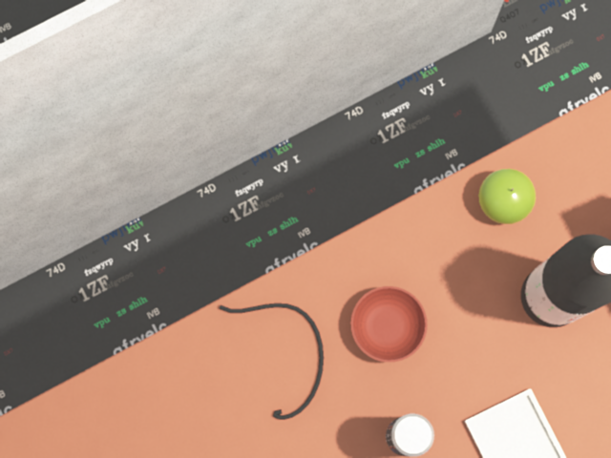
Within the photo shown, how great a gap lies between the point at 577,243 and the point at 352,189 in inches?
43.27

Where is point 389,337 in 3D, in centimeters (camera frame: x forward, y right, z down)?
(159.0, 11.5, 14.9)

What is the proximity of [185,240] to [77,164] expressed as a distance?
52.2cm

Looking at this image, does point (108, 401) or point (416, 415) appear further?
point (108, 401)

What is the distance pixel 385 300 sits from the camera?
62.74 inches

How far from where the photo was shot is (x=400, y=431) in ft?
4.71

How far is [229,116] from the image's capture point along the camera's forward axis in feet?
6.93

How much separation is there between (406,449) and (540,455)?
23.2 centimetres

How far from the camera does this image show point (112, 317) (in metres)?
2.39

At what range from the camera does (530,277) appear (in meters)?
1.55

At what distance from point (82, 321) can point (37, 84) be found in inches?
36.44

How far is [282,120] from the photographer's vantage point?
2.31 metres

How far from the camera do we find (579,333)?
159.2 cm

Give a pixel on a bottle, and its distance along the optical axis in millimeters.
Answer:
(569, 282), 1355 millimeters

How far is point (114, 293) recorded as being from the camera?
239.8 cm

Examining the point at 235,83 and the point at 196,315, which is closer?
the point at 196,315

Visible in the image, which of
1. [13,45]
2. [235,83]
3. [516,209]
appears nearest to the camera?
[13,45]

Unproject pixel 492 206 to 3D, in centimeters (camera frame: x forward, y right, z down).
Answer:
(156.8, 25.4, -3.1)
